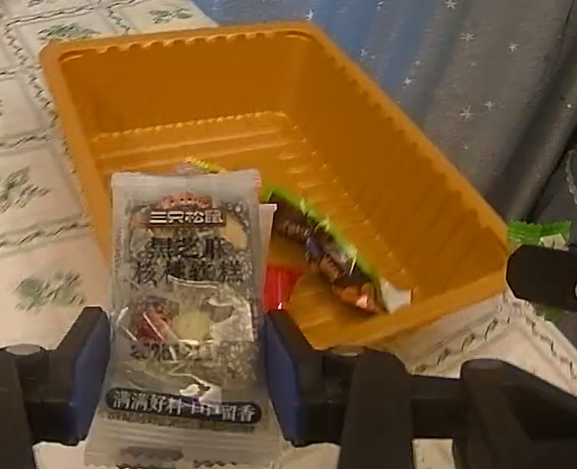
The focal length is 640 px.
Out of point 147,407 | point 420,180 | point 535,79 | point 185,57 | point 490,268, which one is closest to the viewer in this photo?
point 147,407

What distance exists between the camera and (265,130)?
477mm

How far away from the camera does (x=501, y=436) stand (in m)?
0.080

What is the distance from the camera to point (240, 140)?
462 mm

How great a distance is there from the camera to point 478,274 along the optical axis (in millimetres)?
356

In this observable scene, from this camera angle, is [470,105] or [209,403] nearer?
[209,403]

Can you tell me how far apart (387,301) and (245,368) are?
22.3 cm

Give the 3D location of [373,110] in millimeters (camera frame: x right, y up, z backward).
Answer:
(58, 81, -421)

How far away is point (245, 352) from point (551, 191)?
51.93 inches

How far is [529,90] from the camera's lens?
116.3 cm

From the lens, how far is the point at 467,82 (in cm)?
118.1

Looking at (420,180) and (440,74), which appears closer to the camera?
(420,180)

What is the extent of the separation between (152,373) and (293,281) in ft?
0.717

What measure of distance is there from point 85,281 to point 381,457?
0.296 m

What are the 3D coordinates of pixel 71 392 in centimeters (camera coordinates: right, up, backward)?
(-3.4, -2.6, -9.6)

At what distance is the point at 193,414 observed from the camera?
135 mm

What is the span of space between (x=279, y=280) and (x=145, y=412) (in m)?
0.206

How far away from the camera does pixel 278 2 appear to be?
0.942 m

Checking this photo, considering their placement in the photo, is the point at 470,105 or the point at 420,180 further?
the point at 470,105

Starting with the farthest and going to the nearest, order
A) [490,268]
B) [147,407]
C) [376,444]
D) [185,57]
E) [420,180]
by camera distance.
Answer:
1. [185,57]
2. [420,180]
3. [490,268]
4. [147,407]
5. [376,444]

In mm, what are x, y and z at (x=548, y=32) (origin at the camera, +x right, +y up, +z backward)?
(489, 354, -1074)

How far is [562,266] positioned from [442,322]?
196 millimetres

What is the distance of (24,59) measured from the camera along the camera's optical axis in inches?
18.75
